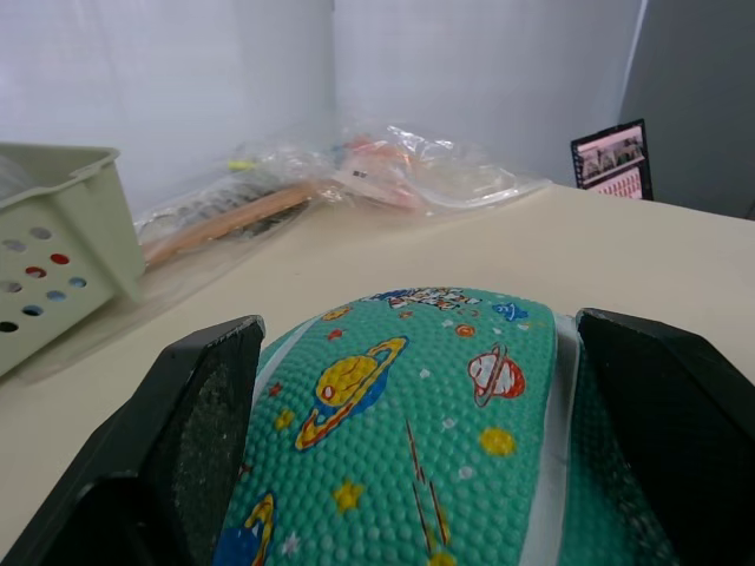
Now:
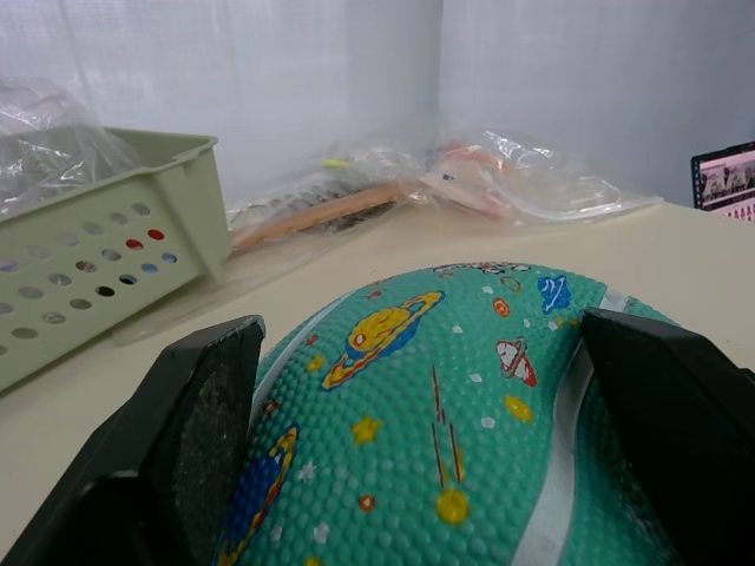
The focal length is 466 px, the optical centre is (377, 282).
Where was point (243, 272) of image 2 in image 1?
[161, 288]
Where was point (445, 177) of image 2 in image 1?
[355, 174]
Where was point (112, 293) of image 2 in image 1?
[15, 327]
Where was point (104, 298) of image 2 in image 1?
[6, 335]
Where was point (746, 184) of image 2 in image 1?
[615, 163]
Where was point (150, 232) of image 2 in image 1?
[53, 257]
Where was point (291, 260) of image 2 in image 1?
[211, 270]
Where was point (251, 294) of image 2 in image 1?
[174, 310]
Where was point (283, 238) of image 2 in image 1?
[198, 248]
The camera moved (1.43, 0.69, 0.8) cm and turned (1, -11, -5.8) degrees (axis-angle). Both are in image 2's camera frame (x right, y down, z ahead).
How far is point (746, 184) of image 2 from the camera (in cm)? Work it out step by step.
Same point in image 1: (615, 163)
Lens distortion: small
Corrected for the turn = (615, 163) rotated by (-1, 11, 5.8) degrees = (753, 189)
Parallax in x = 753 − 746 = 7 px, too small to triangulate
Depth ≈ 88.0 cm
